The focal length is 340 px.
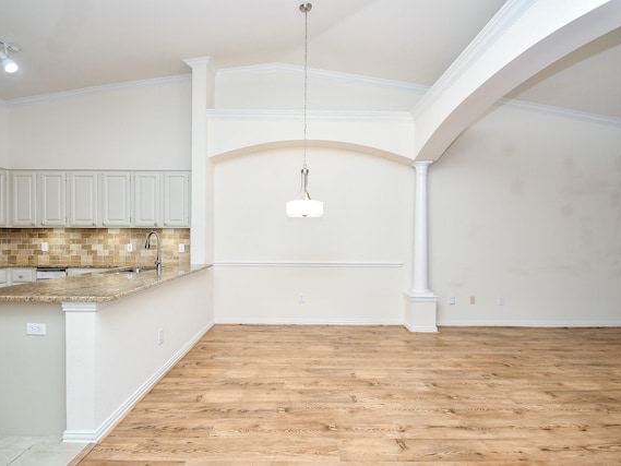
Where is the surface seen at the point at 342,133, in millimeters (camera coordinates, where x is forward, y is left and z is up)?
(4671, -443, 1385)

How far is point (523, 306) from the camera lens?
5.01m

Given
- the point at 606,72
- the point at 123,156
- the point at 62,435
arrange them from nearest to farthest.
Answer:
1. the point at 62,435
2. the point at 606,72
3. the point at 123,156

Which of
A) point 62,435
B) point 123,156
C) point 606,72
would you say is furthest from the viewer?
point 123,156

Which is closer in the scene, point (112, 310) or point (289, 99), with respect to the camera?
point (112, 310)

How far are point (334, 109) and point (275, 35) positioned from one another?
1.33m

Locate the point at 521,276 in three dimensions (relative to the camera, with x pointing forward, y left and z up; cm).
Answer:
(501, -315, -65)

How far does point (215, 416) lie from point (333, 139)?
3.59 m

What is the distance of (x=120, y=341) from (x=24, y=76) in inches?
163

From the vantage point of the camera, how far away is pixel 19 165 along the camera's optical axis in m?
5.02

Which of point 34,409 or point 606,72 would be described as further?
point 606,72

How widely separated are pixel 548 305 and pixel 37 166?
790cm

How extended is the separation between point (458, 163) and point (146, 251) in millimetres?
4823

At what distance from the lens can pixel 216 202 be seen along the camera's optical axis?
5.01 meters

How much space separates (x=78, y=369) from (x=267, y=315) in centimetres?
301

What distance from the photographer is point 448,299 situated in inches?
197

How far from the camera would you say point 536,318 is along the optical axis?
5001 mm

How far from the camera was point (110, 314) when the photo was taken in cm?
235

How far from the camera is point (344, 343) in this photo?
4.18 m

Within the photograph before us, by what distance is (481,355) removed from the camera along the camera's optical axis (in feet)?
12.5

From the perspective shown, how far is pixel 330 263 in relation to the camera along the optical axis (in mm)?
5015

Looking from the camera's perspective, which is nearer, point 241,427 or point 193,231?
point 241,427

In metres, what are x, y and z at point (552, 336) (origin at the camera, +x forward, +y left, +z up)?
(4.52, -3.28, -1.40)
